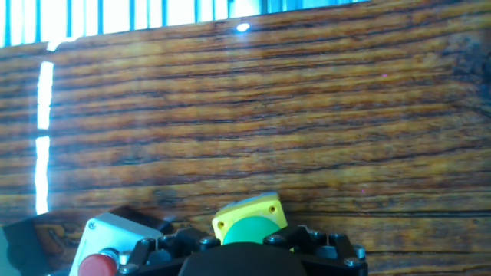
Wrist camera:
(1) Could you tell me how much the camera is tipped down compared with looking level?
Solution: ~85°
